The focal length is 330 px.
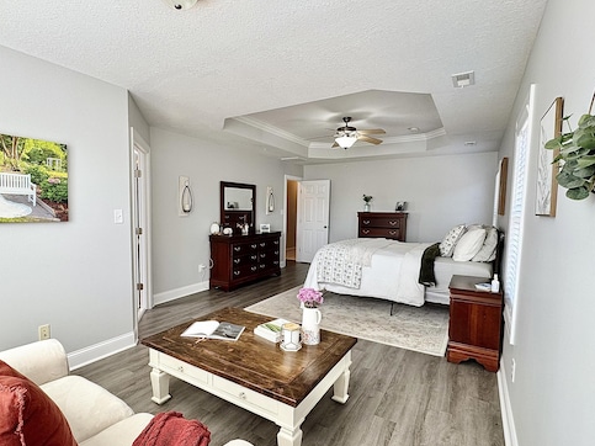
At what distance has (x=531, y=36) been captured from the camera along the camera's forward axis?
2175 mm

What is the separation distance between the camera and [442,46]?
2.27 meters

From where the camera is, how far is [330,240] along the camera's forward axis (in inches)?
299

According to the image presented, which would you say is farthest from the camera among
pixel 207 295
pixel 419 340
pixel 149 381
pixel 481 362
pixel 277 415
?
pixel 207 295

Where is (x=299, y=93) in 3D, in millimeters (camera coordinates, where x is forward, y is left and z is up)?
(3070, -3, 1183)

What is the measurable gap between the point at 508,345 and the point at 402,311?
1.92 metres

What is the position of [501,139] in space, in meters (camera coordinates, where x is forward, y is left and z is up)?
(4.80, -2.74, 1.12)

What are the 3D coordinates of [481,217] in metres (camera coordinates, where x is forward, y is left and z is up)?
(6.28, -3.26, 0.08)

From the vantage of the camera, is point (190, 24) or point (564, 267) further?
point (190, 24)

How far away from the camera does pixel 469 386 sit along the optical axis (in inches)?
99.9

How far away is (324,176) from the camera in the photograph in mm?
7643

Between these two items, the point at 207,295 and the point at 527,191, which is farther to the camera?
the point at 207,295

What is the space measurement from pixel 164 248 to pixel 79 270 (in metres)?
1.89

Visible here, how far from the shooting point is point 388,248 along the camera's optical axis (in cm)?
464

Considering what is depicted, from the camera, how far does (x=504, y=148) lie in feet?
13.9

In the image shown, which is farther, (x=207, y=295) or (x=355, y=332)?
(x=207, y=295)

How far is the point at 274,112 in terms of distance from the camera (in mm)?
4515

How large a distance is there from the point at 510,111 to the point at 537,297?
2755mm

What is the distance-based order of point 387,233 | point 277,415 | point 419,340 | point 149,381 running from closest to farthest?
point 277,415, point 149,381, point 419,340, point 387,233

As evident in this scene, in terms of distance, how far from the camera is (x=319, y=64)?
2.49 meters

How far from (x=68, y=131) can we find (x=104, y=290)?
1337 millimetres

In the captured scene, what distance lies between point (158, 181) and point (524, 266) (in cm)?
398

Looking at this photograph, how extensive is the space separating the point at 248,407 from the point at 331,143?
549 cm
